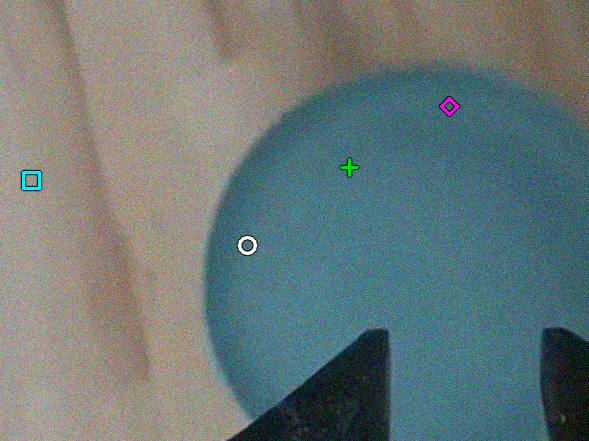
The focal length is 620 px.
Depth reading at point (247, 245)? 292 mm
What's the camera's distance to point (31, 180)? 337 mm
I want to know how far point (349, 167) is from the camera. 291 mm
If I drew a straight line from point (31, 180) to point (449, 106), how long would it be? 212 mm
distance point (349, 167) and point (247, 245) 60 mm
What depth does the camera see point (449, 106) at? 285 mm
